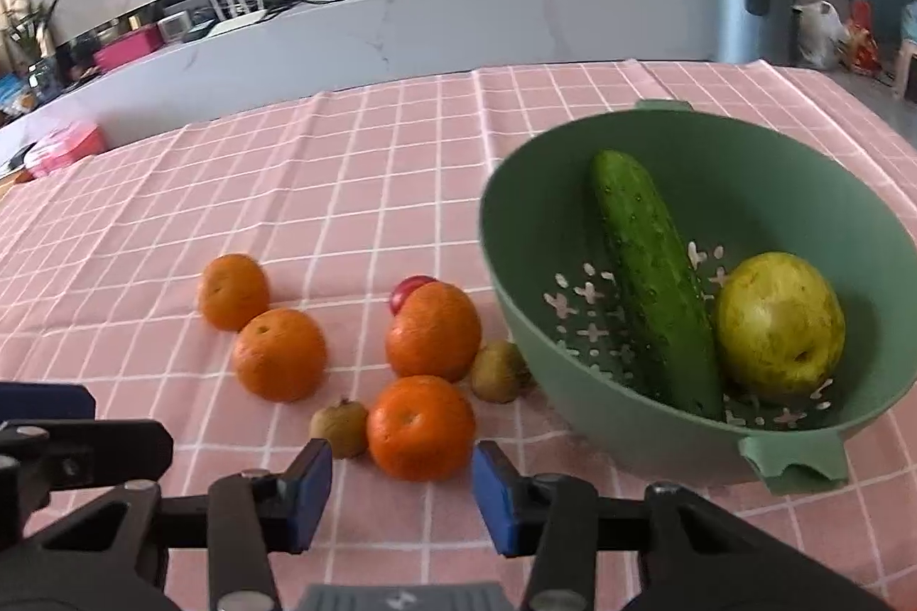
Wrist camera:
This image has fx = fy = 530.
Question: Can you estimate how wide the orange actually is?
Answer: That'd be about 4.3 cm.

Question: How far back from the lens is the orange?
Answer: The orange sits about 19.5 cm away.

